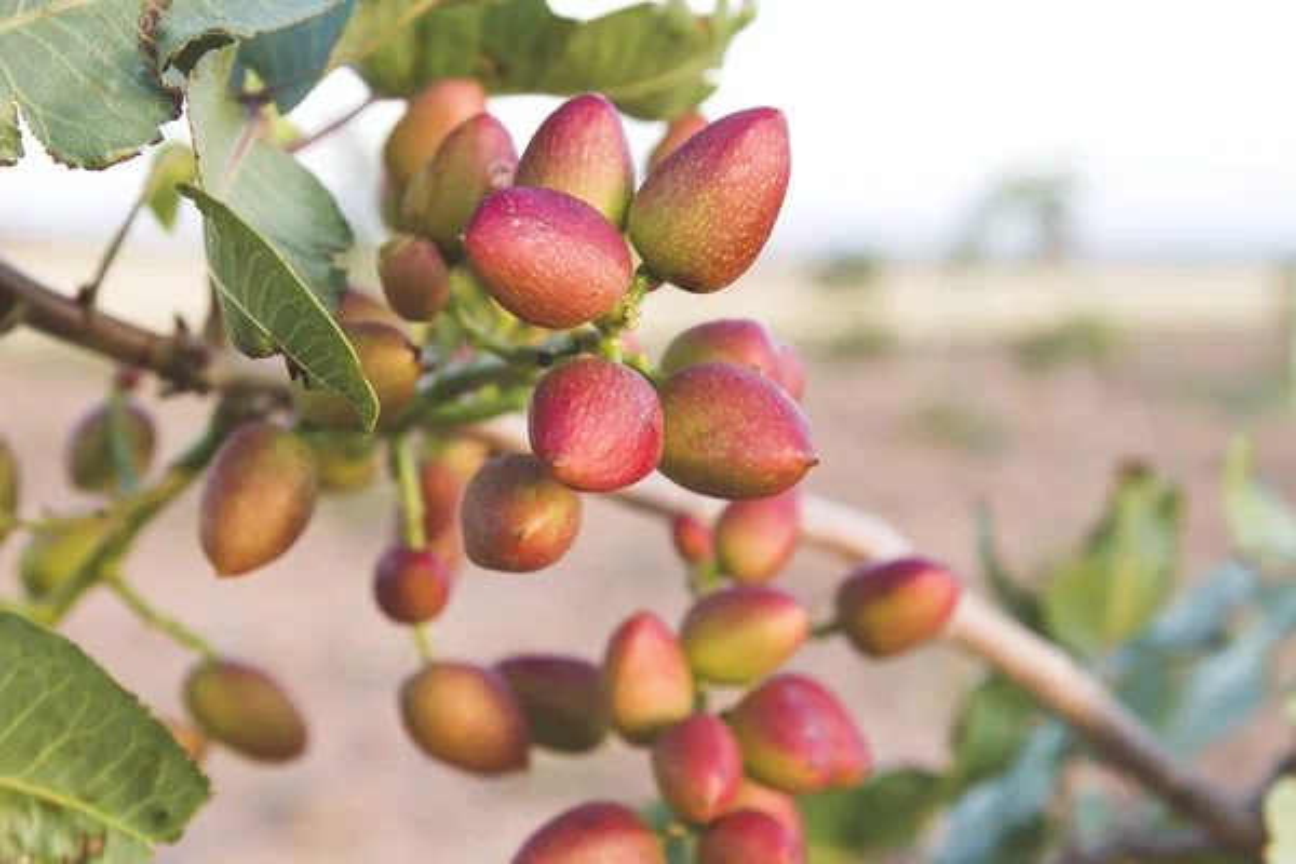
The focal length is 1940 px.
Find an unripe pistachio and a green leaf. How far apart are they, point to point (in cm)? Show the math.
Unripe pistachio: pixel (713, 201), depth ≈ 21.8 cm
Green leaf: pixel (273, 243), depth ≈ 22.4 cm
Offset across the image ≈ 5.1 cm
Depth offset = 22.4 − 21.8 = 0.6 cm
Total distance = √(offset across the image² + depth offset²) = √(5.1² + 0.6²) = 5.1 cm
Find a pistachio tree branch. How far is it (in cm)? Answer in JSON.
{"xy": [994, 651], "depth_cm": 35.0}
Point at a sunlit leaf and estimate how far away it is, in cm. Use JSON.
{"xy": [1117, 569], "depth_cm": 42.9}
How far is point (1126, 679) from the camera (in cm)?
45.9
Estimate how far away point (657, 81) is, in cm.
27.9
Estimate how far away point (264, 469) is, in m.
0.246
